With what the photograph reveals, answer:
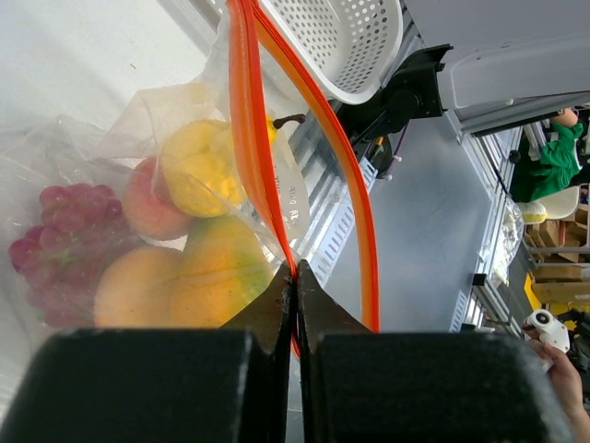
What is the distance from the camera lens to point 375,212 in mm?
560

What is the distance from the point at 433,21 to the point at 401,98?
360 mm

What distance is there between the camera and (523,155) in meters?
1.217

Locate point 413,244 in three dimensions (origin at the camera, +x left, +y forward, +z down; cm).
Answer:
(-20.1, 62.9, 3.4)

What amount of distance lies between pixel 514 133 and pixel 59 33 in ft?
3.710

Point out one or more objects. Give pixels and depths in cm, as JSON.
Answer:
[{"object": "orange-red zipper", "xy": [251, 139], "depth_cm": 14.2}]

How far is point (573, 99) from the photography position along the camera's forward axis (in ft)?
2.114

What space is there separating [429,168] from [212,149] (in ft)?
1.785

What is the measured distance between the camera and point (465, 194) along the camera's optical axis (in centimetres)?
78.5

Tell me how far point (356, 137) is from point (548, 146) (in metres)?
1.022

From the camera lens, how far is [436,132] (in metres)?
0.720

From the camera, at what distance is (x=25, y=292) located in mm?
263

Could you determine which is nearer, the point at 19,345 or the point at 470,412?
the point at 470,412

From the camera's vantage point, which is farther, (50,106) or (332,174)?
(332,174)

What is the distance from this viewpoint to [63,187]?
0.287 metres

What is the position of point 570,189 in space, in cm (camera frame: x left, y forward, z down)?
(-118.2, 155.0, -15.1)

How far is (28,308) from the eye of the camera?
0.265 metres
